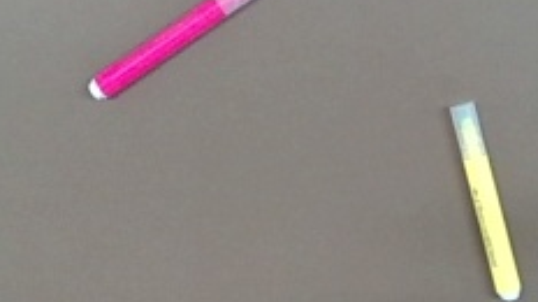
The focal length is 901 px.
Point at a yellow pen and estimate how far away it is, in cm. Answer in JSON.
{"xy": [488, 201], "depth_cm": 58.2}
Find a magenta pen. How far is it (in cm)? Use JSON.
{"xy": [182, 33], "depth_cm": 57.1}
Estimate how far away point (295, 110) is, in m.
0.583
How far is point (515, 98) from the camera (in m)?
0.579
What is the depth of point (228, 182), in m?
0.590
